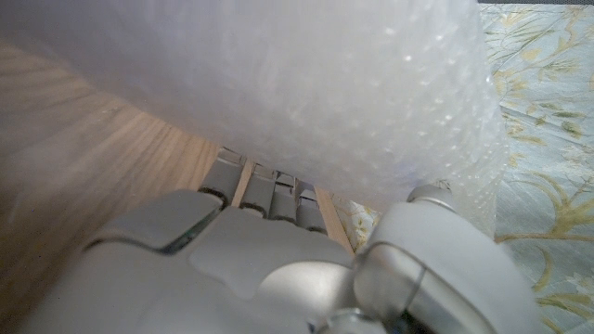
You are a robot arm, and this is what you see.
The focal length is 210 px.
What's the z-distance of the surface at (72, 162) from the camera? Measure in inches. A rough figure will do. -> 4
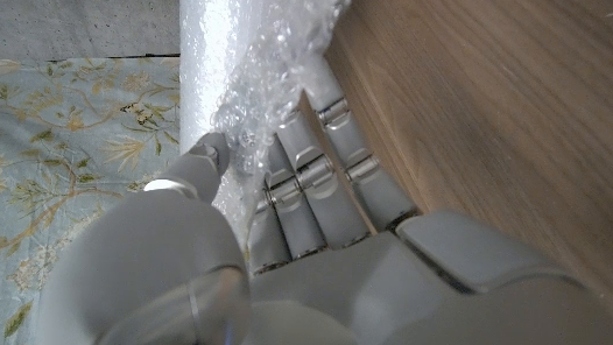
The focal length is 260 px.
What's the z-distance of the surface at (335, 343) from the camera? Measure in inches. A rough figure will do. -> 2
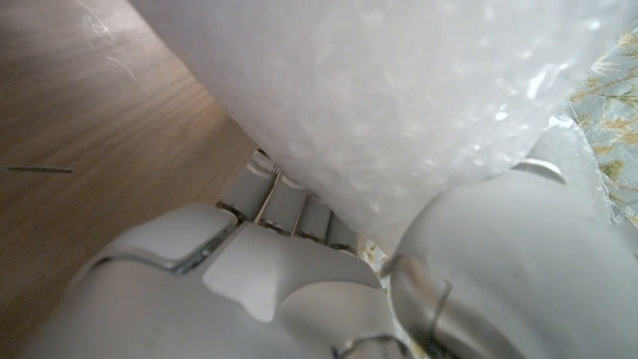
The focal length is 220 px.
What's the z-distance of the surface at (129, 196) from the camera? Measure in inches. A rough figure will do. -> 6
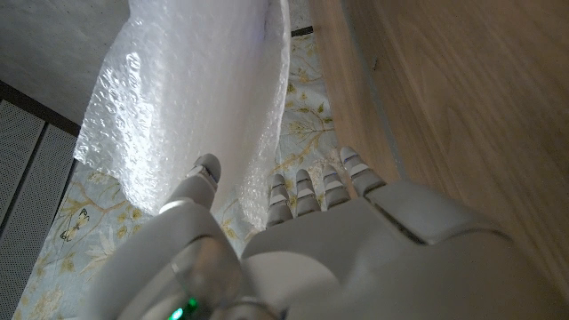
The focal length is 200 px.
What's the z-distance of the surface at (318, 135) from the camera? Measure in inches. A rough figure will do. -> 23
